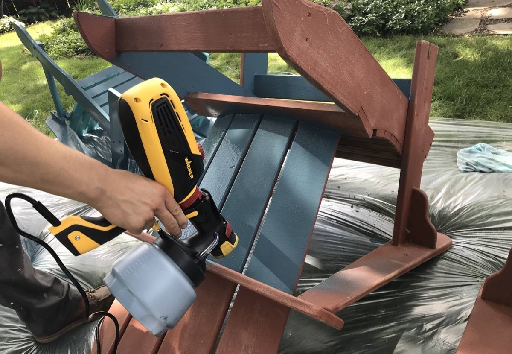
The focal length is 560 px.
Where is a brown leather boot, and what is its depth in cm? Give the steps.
Location: (79, 317)
Edge pixels: (43, 343), (109, 291)
Span in the image = √((109 - 43)² + (343 - 291)²) = 84 px
Physical span ≈ 19.7 cm
Distance = focal length · physical span / span in the image = 560 · 19.7 / 84 = 131.3 cm
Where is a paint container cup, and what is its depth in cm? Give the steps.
Location: (151, 288)
Edge pixels: (123, 257), (179, 320)
Span in the image = √((179 - 123)² + (320 - 257)²) = 84 px
Physical span ≈ 12.5 cm
Distance = focal length · physical span / span in the image = 560 · 12.5 / 84 = 83.3 cm
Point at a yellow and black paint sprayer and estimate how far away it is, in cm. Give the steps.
Location: (168, 254)
Edge pixels: (153, 334), (159, 80)
Span in the image = √((159 - 153)² + (334 - 80)²) = 254 px
Physical span ≈ 37.5 cm
Distance = focal length · physical span / span in the image = 560 · 37.5 / 254 = 82.7 cm
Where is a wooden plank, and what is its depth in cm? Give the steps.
Location: (415, 145)
Edge pixels: (406, 240), (425, 40)
Span in the image = √((425 - 406)² + (240 - 40)²) = 201 px
Physical span ≈ 42.8 cm
Distance = focal length · physical span / span in the image = 560 · 42.8 / 201 = 119.2 cm
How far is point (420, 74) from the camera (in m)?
1.124
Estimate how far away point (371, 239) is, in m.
1.423
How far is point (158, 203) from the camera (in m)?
0.794
